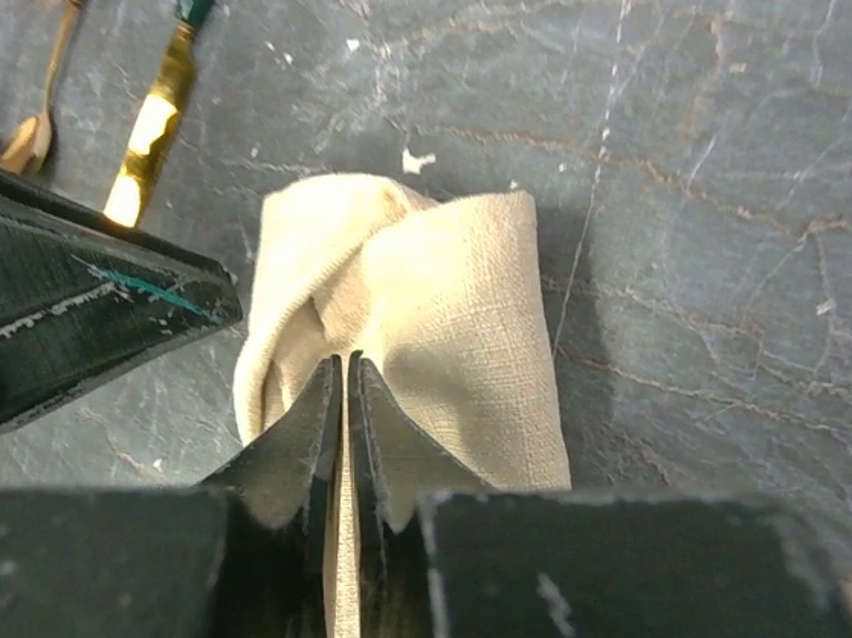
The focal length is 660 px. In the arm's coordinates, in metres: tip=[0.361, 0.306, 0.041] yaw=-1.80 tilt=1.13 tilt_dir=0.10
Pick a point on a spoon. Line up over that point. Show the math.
Spoon: pixel (25, 148)
Going straight down, the gripper lands at: (421, 374)
Gap right in the picture ≈ -0.204 m
Gap up in the picture ≈ 0.105 m
Picture right, in the arm's axes = (cos(yaw), sin(yaw)) = (cos(-1.80), sin(-1.80)) = (-0.227, -0.974)
Picture up, in the arm's axes = (-sin(yaw), cos(yaw)) = (0.974, -0.227)
Move = gap right × picture right + gap up × picture up = -0.204 × (-0.227, -0.974) + 0.105 × (0.974, -0.227) = (0.149, 0.175) m
Goal = tip + move = (0.361, 0.306) + (0.149, 0.175) = (0.510, 0.481) m
Distance to move = √(0.149² + 0.175²) = 0.230 m
Lined up before moving (within 0.02 m)? 0.230 ≥ 0.02, so no
